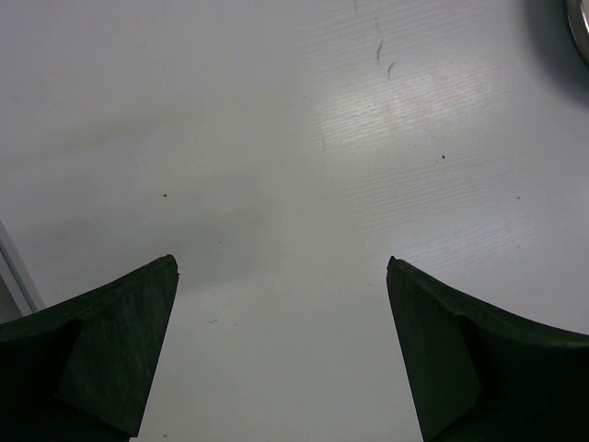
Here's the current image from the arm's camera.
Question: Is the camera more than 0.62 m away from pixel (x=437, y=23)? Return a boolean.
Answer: false

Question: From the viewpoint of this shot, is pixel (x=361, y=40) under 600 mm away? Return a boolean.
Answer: true

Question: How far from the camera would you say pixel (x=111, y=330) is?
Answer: The depth is 9.7 cm.

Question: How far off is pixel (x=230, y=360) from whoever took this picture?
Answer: Approximately 35.5 cm.

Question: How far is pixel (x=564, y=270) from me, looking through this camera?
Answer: 36.6 cm from the camera.

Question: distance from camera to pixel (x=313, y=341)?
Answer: Pixel (x=313, y=341) sits about 35.8 cm away.

